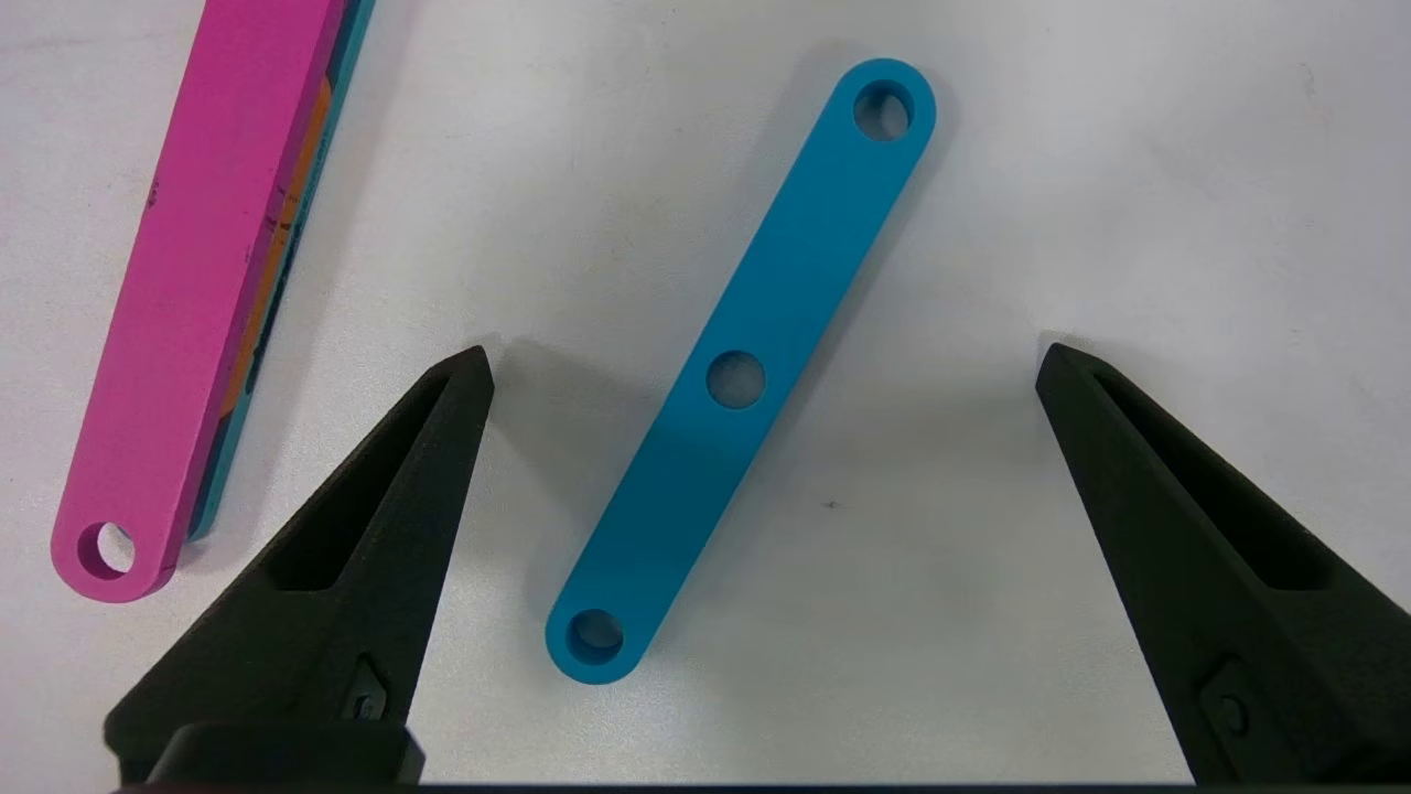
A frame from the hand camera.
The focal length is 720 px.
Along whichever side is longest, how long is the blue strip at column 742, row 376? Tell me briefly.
0.118 m or so.

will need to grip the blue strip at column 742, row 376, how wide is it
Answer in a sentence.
I'd say 0.018 m.

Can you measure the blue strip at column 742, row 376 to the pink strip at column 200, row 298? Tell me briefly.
Just about 0.090 m.

